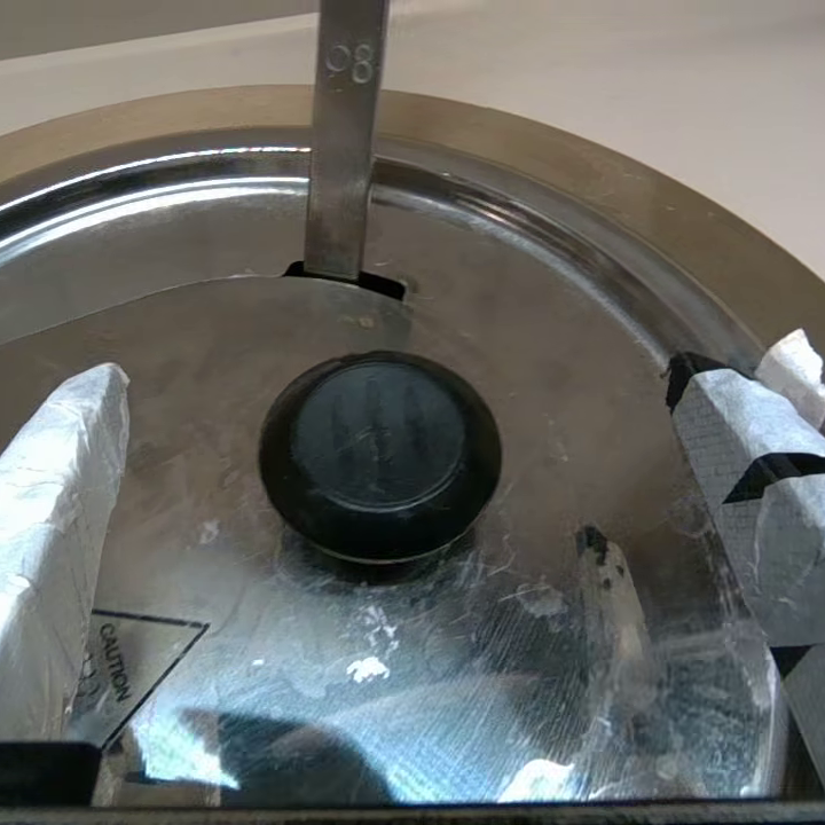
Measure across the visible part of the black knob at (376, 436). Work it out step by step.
True size: about 3.8 cm
Edge pixels: (363, 355), (397, 561)
Size in pixels = sqrt((397 - 363)^2 + (561 - 355)^2) = 209 px
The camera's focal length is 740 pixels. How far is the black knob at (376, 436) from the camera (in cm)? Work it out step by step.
Depth = focal length * true size / size in pixels = 740 * 3.8 / 209 = 13.5 cm
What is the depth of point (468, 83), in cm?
22.8
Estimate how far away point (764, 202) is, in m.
0.193
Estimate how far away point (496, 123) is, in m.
0.205
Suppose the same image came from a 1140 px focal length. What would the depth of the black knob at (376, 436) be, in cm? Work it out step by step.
Depth = focal length * true size / size in pixels = 1140 * 3.8 / 209 = 20.7 cm
